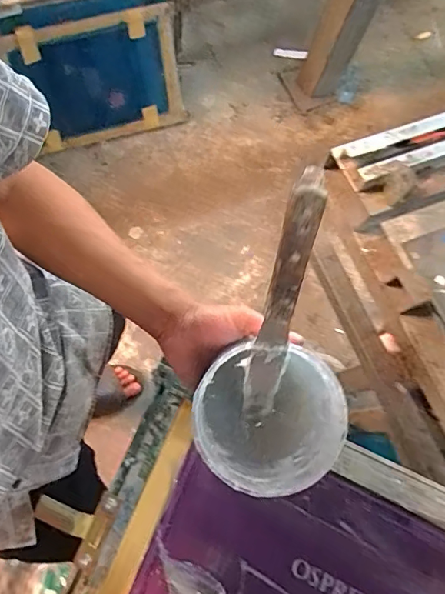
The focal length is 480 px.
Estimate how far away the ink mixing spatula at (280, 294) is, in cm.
38.5
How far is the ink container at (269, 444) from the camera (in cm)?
45.2
